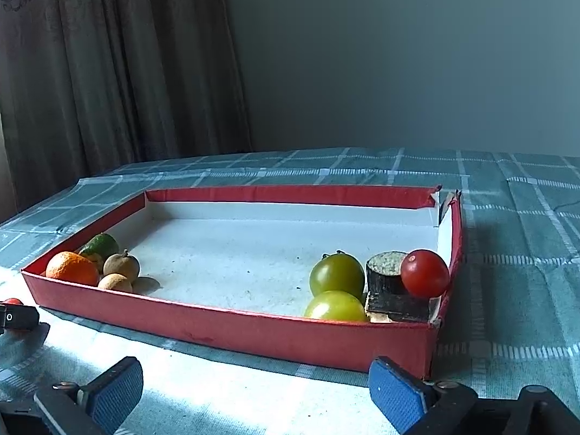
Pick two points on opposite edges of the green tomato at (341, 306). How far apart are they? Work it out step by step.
True size ≈ 2.8 cm
Endpoints: (309, 303), (363, 308)
Size in pixels = √((363 - 309)² + (308 - 303)²) = 54 px
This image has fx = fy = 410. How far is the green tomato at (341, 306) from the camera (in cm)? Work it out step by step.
Depth = focal length × true size / size in pixels = 410 × 2.8 / 54 = 21.3 cm
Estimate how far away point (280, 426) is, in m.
0.176
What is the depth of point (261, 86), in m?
1.298
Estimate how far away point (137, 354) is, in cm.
23.9
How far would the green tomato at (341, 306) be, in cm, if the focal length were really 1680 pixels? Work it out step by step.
Depth = focal length × true size / size in pixels = 1680 × 2.8 / 54 = 87.1 cm
